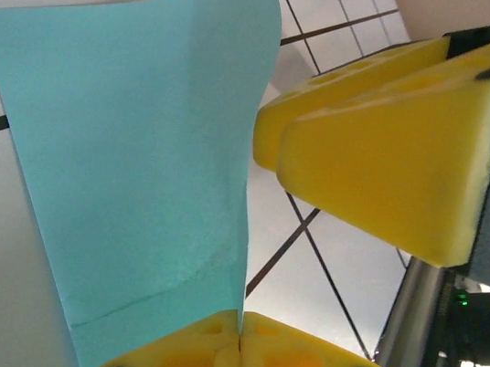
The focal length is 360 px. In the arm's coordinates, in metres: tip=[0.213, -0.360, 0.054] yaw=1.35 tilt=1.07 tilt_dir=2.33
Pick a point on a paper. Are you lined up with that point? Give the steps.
Paper: pixel (140, 161)
Where the gripper would land, going straight down: (141, 330)
Error right in the picture ≈ -0.008 m
Error up in the picture ≈ 0.061 m
Picture right, in the arm's axes = (cos(yaw), sin(yaw)) = (cos(1.35), sin(1.35)) = (0.219, 0.976)
Picture up, in the arm's axes = (-sin(yaw), cos(yaw)) = (-0.976, 0.219)
Move = error right × picture right + error up × picture up = -0.008 × (0.219, 0.976) + 0.061 × (-0.976, 0.219) = (-0.061, 0.006) m
New position = tip + move = (0.213, -0.360) + (-0.061, 0.006) = (0.152, -0.354) m
Length of the move = √((-0.061)² + 0.006²) = 0.061 m
Lined up (within 0.02 m)? 0.061 ≥ 0.02, so no
